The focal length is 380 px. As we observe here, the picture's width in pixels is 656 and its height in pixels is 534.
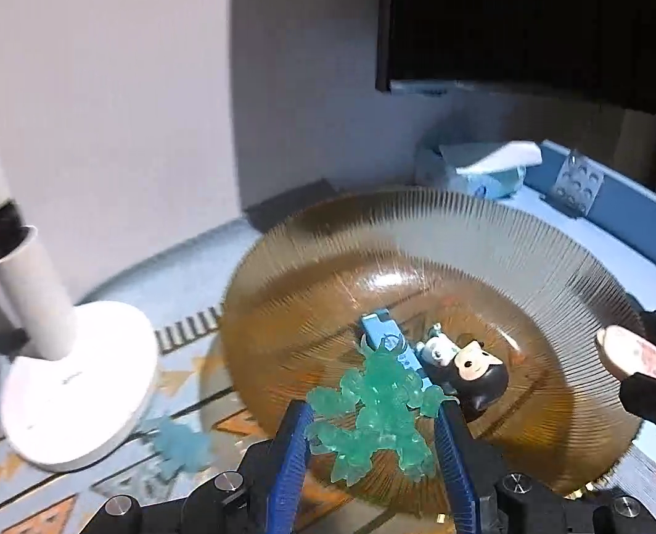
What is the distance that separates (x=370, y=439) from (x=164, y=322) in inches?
9.75

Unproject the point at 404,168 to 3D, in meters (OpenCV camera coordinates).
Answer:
(0.098, -0.131, 0.479)

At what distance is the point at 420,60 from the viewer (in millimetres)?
271

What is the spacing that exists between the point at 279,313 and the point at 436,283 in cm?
14.6

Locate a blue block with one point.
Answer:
[380,328]

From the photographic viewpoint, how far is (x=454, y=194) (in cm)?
31.4

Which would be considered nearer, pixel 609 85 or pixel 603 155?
pixel 609 85

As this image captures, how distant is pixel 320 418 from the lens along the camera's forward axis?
114 mm

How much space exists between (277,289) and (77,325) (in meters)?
0.174

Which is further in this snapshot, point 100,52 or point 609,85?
point 609,85

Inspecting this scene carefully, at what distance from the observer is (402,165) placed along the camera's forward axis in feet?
1.558

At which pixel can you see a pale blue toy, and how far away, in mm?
(181, 444), 195 mm

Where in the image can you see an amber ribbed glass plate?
[499,247]

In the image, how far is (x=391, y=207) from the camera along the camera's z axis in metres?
0.321

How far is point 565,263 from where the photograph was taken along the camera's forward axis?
0.263 m

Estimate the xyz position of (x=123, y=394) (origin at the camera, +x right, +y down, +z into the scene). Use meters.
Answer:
(-0.144, 0.082, 0.223)

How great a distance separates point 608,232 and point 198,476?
55.5 cm

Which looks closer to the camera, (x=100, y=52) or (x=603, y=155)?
(x=100, y=52)

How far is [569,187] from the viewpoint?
0.454 m

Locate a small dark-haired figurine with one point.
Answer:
[477,373]

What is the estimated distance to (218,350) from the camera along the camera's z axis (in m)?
0.275
